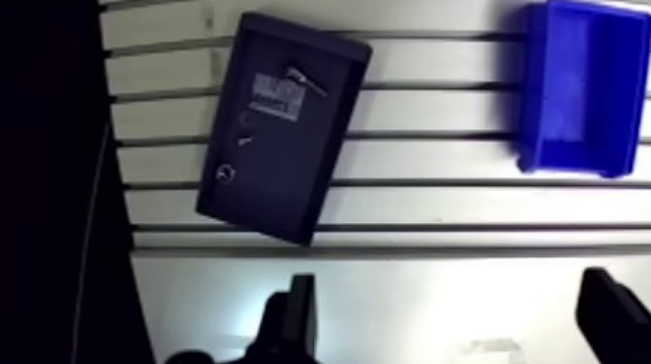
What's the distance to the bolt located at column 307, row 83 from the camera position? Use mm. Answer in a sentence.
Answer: The camera is 515 millimeters from the bolt located at column 307, row 83.
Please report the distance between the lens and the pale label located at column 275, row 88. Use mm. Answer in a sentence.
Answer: It's roughly 528 millimeters from the lens.
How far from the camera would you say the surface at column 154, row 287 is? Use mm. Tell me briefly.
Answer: 611 millimeters, roughly.
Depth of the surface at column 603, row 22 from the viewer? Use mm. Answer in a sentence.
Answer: The depth is 474 millimeters.
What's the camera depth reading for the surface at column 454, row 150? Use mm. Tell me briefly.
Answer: Roughly 537 millimeters.
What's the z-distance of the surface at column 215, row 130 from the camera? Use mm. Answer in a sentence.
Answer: It's 524 millimeters away.
